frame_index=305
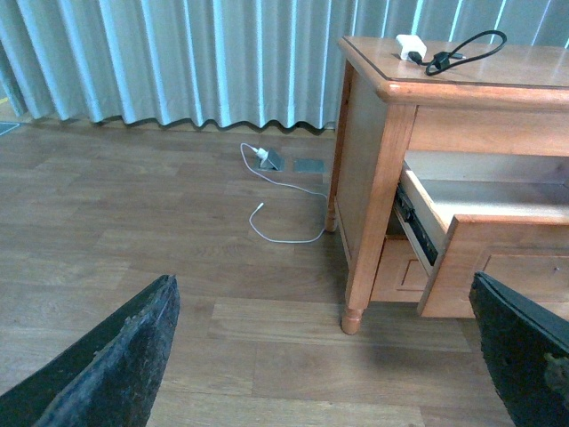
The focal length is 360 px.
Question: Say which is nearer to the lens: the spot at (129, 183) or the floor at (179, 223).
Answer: the floor at (179, 223)

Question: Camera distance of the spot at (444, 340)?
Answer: 72.7 cm

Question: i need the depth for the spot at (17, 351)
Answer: 68.0 cm

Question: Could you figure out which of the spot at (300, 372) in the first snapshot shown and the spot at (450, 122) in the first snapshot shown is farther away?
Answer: the spot at (300, 372) in the first snapshot shown

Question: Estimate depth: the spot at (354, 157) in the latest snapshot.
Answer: 67.9 cm

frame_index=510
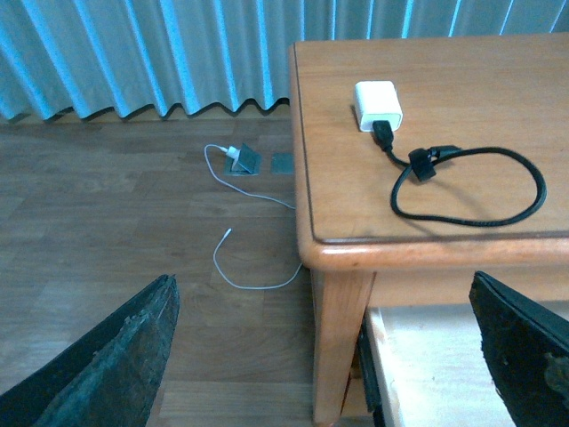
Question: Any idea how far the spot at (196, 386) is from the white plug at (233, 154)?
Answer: 74.0 cm

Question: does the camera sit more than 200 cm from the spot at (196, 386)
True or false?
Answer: false

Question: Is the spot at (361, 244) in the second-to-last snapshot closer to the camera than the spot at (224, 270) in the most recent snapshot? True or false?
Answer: true

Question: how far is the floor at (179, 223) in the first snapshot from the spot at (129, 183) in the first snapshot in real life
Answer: 33.4 cm

